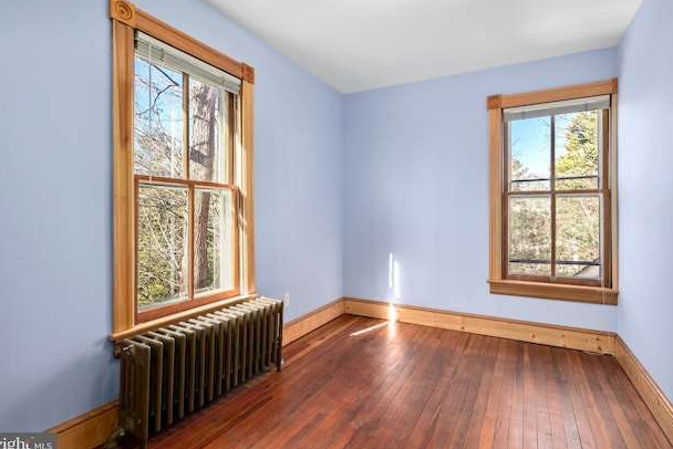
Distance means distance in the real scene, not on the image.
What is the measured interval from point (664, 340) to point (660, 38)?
1.86m

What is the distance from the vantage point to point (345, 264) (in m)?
4.48

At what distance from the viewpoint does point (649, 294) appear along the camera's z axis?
2.39 m

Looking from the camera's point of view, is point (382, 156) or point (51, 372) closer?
point (51, 372)

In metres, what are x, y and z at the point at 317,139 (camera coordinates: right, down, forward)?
(-0.22, -0.96, 3.89)

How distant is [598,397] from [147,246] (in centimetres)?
323

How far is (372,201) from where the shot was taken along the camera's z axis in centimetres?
430

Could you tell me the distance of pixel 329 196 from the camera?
4.18 m

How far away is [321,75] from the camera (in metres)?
3.83

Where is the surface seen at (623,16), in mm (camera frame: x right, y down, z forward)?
(2206, -1604, 2644)

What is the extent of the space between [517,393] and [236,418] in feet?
6.40

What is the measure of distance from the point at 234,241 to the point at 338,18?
1962 millimetres

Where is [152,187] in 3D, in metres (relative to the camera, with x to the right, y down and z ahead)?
(-1.19, -0.24, 2.20)

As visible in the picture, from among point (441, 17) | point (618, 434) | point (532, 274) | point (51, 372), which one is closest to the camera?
point (51, 372)

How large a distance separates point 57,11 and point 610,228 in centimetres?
435

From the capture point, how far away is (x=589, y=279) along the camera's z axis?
131 inches

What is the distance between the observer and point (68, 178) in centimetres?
174

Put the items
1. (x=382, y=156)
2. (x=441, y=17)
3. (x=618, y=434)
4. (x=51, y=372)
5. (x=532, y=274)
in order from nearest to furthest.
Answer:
(x=51, y=372) → (x=618, y=434) → (x=441, y=17) → (x=532, y=274) → (x=382, y=156)

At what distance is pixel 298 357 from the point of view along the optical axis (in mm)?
3074

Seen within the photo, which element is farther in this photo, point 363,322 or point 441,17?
point 363,322

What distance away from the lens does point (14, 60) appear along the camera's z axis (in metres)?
1.55

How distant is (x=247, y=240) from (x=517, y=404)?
2.30 meters

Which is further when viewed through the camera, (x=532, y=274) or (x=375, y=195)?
(x=375, y=195)
